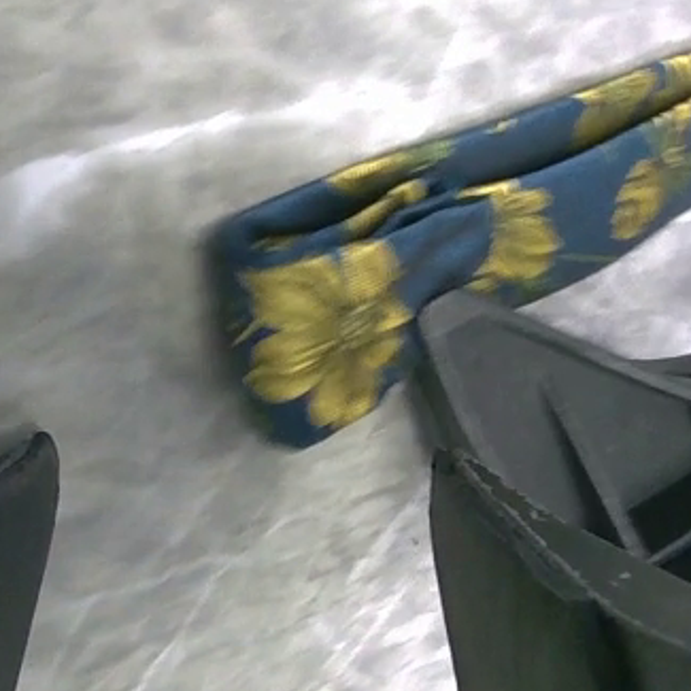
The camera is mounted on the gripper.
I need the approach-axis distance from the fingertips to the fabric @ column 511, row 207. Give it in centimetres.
7.0 cm in the pointing direction.

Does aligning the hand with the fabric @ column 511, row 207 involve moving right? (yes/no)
yes

